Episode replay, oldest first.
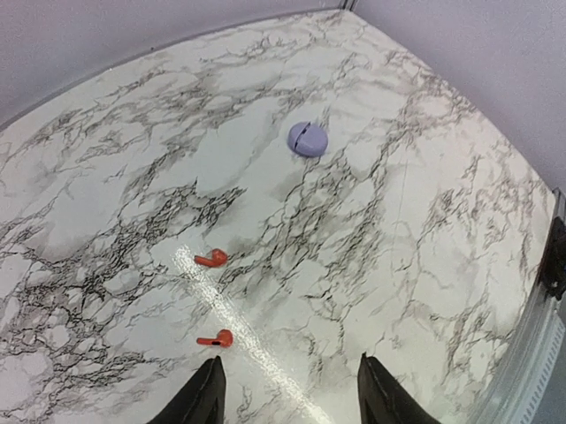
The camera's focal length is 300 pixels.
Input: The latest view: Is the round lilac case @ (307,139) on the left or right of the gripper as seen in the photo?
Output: right
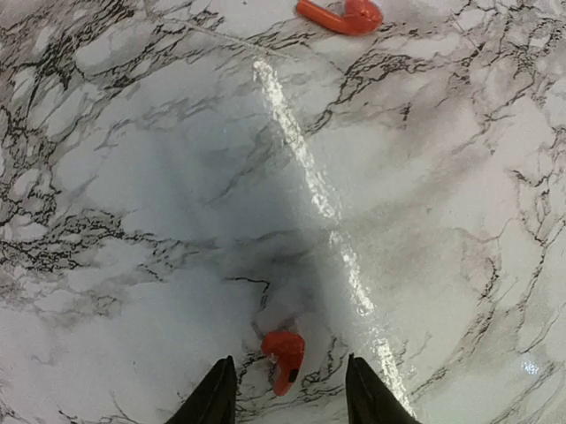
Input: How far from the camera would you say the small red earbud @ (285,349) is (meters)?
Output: about 0.102 m
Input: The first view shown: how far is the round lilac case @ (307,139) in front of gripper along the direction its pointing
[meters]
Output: about 0.306 m
